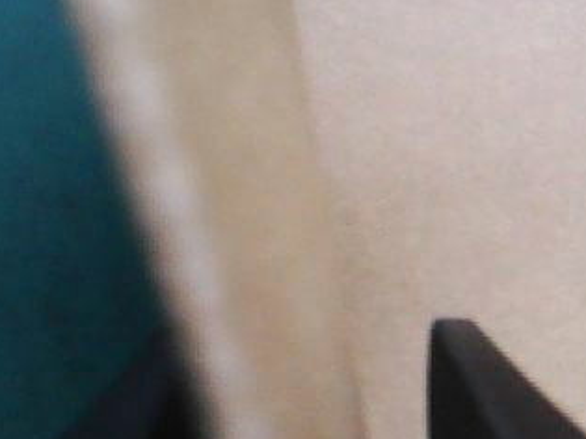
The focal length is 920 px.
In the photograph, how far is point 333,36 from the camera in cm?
13.7

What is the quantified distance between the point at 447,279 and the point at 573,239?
21mm

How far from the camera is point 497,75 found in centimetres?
14.0

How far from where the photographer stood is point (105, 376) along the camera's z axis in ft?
0.504

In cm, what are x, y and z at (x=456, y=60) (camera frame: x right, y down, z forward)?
(2.5, -2.4, 13.9)

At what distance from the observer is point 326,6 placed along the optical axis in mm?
136

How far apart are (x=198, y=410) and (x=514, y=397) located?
0.129ft

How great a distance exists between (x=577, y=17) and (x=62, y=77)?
0.078 m

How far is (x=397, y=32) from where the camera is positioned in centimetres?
13.7

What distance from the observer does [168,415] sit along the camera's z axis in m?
0.098

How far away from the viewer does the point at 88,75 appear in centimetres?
13.6

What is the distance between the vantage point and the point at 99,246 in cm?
14.6

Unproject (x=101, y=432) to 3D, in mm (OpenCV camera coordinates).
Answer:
(-18, 20, 91)

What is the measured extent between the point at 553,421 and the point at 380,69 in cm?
6.5

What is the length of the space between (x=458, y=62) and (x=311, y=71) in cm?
2.3

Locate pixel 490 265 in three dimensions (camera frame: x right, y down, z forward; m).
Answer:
(0.032, 0.007, 0.151)

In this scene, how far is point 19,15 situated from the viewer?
13.2 centimetres

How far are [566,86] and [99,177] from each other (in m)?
0.074
